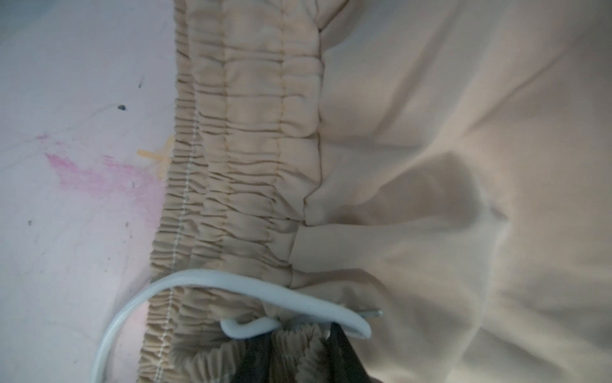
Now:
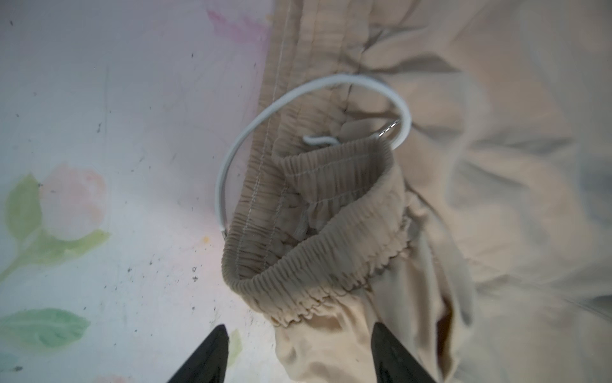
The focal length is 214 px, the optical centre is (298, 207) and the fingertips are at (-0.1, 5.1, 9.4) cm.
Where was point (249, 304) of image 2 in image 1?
out of view
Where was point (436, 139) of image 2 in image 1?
[425, 331]
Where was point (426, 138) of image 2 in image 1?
[408, 327]
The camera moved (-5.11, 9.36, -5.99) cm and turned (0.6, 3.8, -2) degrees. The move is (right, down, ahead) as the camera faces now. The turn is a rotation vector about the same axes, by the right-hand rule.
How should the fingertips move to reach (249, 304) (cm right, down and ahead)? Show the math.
Same point in image 1: out of view, so can't triangulate
Depth by eye: about 11.7 cm
Right of the camera: about -2.7 cm
Down from the camera: about 4.9 cm
Offset = (right, down, depth) - fingertips = (-2.7, 4.9, 11.7) - (-0.1, 5.1, 9.4) = (-2.6, -0.2, 2.3) cm
Is that point where the fingertips would close? no
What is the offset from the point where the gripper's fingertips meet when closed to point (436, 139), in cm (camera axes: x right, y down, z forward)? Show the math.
Same point in image 1: (425, 331)
Lens distortion: small
With the camera's turn undone = (425, 331) rotated by (-0.6, -3.8, 2) degrees = (403, 334)
Parallax in y = 334 - 139 = 195 px
Pixels from centre = 334 - 207 = 127 px
Depth = (focal length * move down - pixels from centre * move ahead) / parallax = (214 * 9.36 - 127 * (-5.99)) / 195 = (2003.04 - (-760.73)) / 195 = 2763.77 / 195 = 14.2 cm
Right of the camera: about 9.2 cm
Down from the camera: about -4.2 cm
Offset = (right, down, depth) - fingertips = (9.2, -4.2, 14.2) - (-0.1, 5.1, 9.4) = (9.3, -9.3, 4.8) cm
Is that point where the fingertips would close? no
